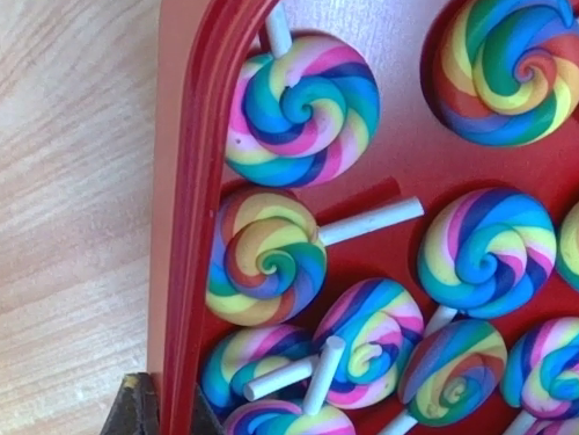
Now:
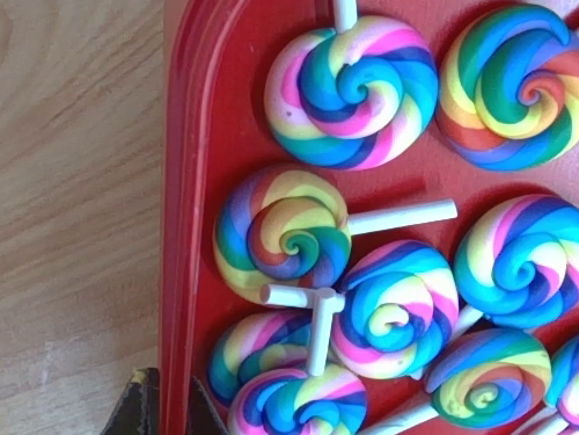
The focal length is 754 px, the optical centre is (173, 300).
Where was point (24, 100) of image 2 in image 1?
out of view
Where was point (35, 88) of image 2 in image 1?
out of view
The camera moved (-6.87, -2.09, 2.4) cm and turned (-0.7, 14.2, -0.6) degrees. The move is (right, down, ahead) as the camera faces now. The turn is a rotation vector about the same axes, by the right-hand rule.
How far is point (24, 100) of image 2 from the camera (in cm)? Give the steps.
Match in image 1: out of view, so can't triangulate
Estimated depth ≈ 15.3 cm
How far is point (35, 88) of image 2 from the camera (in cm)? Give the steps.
Match in image 1: out of view, so can't triangulate
Estimated depth ≈ 15.3 cm
